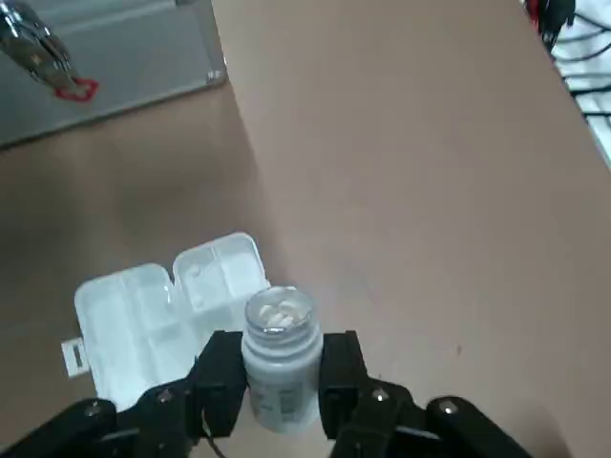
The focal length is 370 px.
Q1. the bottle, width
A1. 25 millimetres

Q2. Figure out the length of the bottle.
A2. 53 millimetres

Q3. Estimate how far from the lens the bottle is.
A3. 114 millimetres

